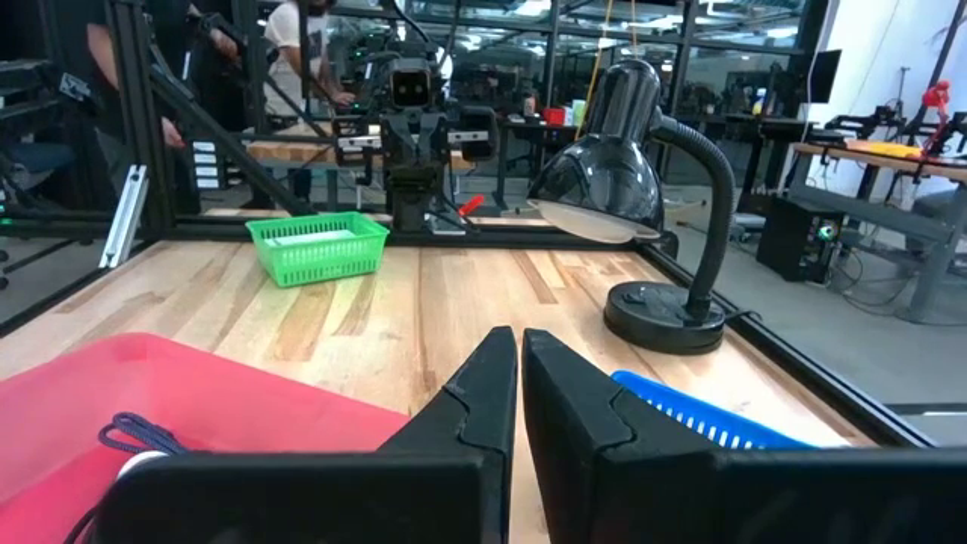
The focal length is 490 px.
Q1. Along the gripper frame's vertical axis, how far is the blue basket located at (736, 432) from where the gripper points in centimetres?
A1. down: 14.7 centimetres

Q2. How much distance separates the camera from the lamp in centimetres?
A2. approx. 42.8 centimetres

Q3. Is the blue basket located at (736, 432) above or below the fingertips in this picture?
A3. below

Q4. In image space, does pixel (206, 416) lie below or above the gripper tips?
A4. below

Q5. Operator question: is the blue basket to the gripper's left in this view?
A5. no

